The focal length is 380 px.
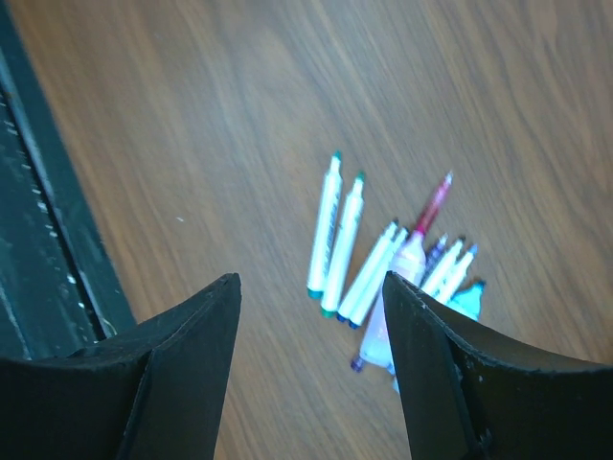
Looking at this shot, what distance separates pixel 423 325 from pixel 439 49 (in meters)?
0.248

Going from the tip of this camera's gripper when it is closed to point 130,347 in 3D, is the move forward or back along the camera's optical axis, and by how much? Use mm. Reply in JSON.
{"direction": "back", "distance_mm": 73}

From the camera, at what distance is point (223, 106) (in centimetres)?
29.5

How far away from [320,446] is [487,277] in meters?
0.185

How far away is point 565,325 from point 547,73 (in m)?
0.183

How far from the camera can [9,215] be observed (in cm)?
31.7

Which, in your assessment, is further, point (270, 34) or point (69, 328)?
point (69, 328)

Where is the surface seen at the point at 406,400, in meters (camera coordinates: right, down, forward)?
(0.028, 0.050, 0.115)

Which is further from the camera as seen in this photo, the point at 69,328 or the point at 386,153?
the point at 69,328

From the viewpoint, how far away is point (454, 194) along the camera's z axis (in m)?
0.278

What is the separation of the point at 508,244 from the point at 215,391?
0.784ft

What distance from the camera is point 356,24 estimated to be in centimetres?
28.1

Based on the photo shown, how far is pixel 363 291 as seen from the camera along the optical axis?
280 mm

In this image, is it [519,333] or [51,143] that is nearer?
[519,333]

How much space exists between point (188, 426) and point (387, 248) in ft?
0.687

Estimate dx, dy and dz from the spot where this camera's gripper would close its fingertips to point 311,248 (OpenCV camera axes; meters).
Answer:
(0.000, -0.008, 0.142)

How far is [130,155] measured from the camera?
30.6cm

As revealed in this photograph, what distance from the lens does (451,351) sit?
78 mm

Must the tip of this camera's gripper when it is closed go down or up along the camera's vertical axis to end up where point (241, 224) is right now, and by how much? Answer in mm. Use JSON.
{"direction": "up", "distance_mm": 27}

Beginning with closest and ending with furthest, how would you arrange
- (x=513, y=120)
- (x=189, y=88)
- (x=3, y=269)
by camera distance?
(x=513, y=120) → (x=189, y=88) → (x=3, y=269)

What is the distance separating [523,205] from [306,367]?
0.204 m

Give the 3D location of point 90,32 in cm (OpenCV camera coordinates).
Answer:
(-18.3, -16.7, 30.5)

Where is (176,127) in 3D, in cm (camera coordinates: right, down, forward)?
(-11.0, -8.6, 30.0)

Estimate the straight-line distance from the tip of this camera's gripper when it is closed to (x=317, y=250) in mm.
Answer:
134

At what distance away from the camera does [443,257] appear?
0.274 meters

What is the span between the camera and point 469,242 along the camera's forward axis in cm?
27.8

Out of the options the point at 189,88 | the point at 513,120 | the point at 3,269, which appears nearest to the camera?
the point at 513,120
